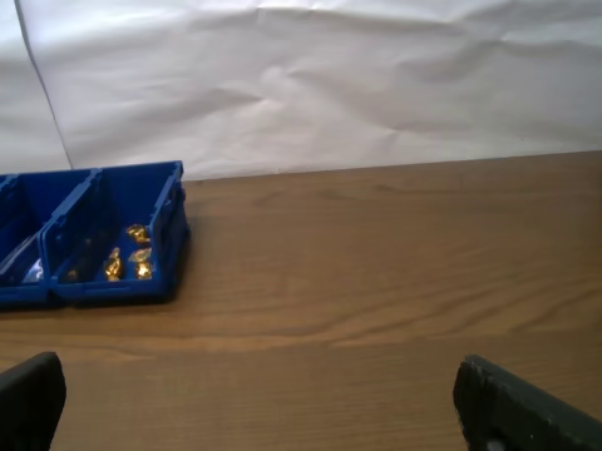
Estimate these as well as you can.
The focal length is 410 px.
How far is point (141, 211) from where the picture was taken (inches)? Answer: 18.9 inches
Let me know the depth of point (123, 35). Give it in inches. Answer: 19.8 inches
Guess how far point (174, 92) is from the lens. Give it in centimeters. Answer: 54.5 centimeters
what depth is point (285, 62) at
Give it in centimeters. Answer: 54.2 centimeters
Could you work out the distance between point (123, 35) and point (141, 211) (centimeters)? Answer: 22.7 centimeters
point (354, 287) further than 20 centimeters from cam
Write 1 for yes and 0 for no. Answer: 1
